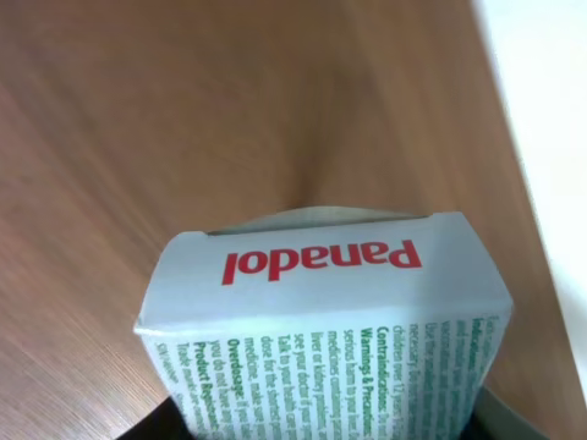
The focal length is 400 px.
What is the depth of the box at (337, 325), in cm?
5.3
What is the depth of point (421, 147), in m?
0.426
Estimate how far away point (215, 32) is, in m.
0.316
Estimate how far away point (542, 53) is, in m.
0.410
